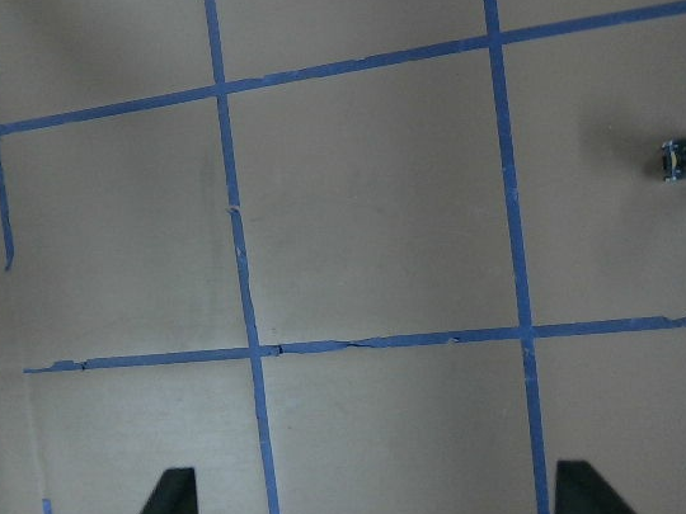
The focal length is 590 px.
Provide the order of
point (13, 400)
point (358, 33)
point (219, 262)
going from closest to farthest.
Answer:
1. point (358, 33)
2. point (219, 262)
3. point (13, 400)

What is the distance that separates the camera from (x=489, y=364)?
49.8cm

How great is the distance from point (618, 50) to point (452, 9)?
5.18 inches

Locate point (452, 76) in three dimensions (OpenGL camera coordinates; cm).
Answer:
(9.0, 14.8, -48.8)

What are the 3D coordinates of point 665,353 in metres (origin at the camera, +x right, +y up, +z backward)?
(0.253, -0.076, -0.469)

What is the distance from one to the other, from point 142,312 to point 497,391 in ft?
1.09

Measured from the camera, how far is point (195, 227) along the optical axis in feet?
1.78

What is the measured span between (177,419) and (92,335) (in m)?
0.12

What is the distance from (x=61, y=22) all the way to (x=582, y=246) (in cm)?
51.2

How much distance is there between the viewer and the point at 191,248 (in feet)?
1.79

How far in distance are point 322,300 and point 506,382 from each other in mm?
171

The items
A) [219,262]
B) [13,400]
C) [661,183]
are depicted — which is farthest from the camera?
[13,400]

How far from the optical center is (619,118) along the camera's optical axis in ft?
1.53

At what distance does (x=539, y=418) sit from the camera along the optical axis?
1.615ft

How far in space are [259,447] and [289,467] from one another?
33 millimetres

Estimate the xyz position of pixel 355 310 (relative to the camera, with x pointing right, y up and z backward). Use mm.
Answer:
(11, -47, -518)

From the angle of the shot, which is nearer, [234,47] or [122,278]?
[234,47]

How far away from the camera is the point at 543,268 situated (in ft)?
1.59

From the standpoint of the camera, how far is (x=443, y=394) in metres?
0.51

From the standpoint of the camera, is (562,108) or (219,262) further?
(219,262)

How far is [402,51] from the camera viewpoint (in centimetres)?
49.5

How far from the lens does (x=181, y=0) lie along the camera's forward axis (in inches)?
20.91

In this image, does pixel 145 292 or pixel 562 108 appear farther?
pixel 145 292
